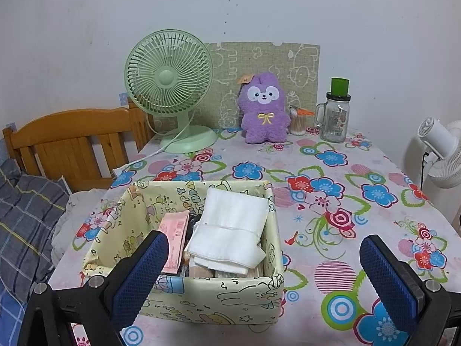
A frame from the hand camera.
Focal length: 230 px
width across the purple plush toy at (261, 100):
0.123 meters
